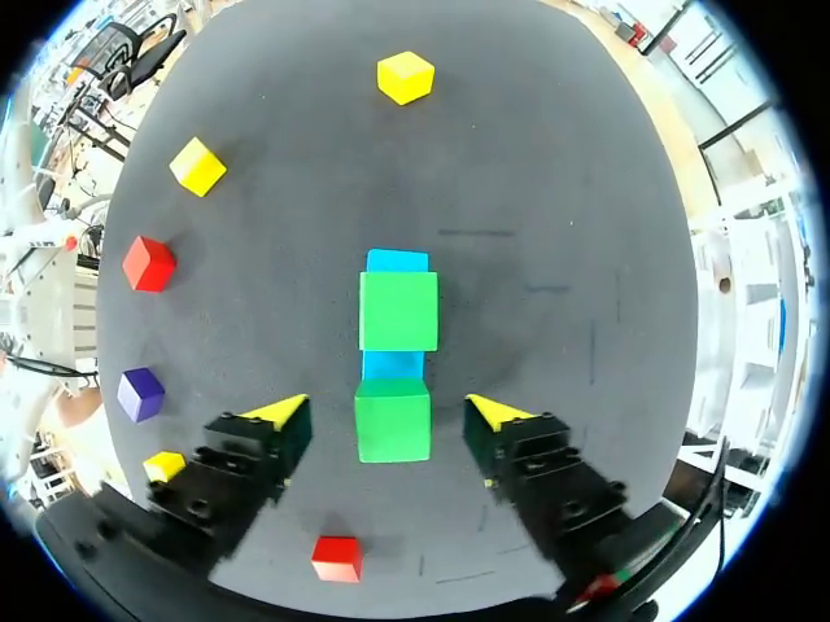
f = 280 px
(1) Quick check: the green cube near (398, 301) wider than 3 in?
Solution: No
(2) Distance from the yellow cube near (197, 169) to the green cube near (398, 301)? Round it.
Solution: Estimated: 7 in.
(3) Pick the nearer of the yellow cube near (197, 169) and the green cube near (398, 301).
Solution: The green cube is nearer.
